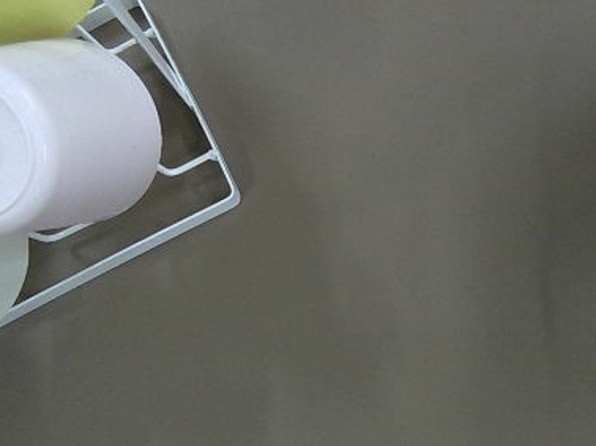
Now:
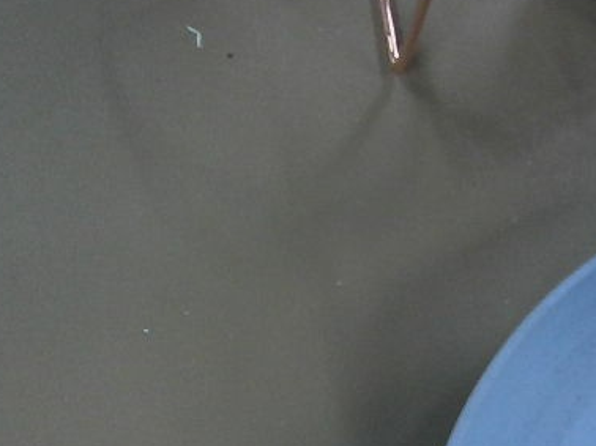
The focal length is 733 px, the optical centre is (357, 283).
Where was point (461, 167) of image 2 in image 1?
out of view
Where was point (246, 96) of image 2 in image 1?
out of view
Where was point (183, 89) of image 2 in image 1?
out of view
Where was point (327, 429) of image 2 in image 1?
out of view
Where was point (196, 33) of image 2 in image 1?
out of view
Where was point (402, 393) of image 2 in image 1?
out of view
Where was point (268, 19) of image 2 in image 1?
out of view
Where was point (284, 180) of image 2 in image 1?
out of view
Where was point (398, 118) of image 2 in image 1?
out of view
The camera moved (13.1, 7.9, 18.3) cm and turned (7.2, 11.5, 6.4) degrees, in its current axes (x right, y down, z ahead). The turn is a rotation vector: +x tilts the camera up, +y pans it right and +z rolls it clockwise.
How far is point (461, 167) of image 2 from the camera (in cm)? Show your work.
In image 1: out of view, so can't triangulate
Depth ≈ 21.3 cm
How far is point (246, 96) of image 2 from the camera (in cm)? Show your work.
In image 1: out of view, so can't triangulate
Depth ≈ 21.2 cm
